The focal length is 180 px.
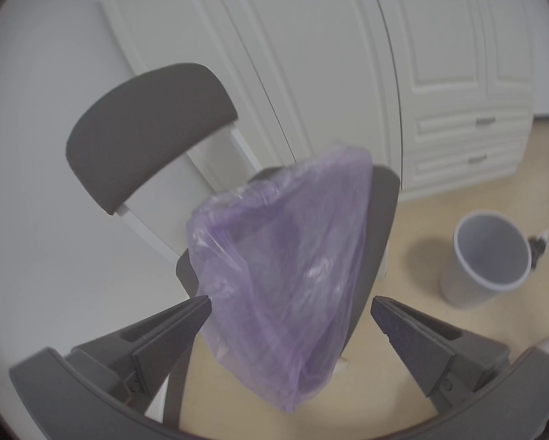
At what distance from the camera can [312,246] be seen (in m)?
0.215

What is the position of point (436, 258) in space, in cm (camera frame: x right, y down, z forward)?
(57.4, 14.4, 47.4)

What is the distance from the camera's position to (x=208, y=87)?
35.2cm

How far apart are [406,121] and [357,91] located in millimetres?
205

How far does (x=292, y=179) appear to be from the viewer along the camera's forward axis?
319mm

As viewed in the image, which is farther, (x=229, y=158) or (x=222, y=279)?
(x=229, y=158)

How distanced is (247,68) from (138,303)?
85.8cm

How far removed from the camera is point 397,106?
0.417m

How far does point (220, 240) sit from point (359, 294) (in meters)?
0.175

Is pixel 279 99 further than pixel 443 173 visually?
No

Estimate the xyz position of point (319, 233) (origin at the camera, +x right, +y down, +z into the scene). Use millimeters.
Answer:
(58, 18, 224)

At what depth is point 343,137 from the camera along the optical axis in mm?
537

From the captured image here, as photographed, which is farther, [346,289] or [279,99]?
[279,99]

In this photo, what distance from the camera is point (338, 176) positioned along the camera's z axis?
28.0cm

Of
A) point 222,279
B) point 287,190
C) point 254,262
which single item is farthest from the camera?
point 287,190

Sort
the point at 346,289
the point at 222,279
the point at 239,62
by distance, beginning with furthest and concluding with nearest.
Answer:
the point at 239,62 > the point at 222,279 > the point at 346,289

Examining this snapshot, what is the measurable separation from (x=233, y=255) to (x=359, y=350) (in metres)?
0.511

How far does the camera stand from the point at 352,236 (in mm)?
202

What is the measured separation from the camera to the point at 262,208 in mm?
298

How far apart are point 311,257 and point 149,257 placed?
2.268ft

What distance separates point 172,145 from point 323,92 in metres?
0.441

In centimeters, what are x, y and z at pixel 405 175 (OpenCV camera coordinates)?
(53.0, -18.1, 59.1)

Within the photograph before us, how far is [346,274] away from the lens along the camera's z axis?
17.5 cm
